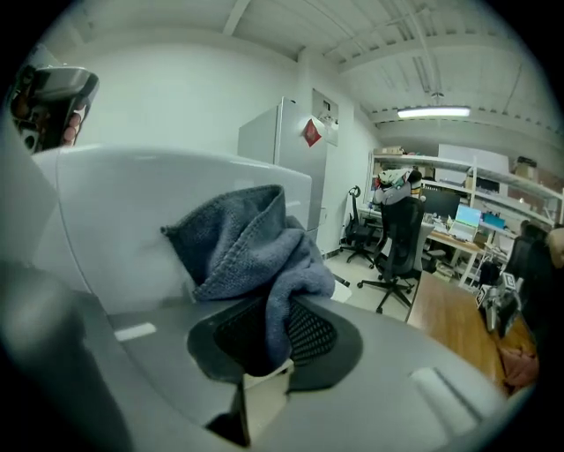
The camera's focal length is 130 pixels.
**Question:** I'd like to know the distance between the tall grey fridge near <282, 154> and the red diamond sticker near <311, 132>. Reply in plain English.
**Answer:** Straight line: 28.9cm.

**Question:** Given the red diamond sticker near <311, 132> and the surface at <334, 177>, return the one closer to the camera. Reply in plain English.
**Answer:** Going with the red diamond sticker near <311, 132>.

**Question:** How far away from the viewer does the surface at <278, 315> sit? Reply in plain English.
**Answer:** Close to 8.8cm.

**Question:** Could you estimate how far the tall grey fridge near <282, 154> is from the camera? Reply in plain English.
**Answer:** 67.6cm, roughly.

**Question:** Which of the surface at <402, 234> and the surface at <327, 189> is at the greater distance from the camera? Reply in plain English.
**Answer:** That's the surface at <327, 189>.

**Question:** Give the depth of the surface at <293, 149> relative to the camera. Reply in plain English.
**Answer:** Depth: 71.2cm.

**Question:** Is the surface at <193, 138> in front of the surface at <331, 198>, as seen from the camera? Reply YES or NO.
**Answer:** YES

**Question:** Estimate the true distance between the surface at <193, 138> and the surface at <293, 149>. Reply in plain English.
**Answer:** 85.7cm or so.

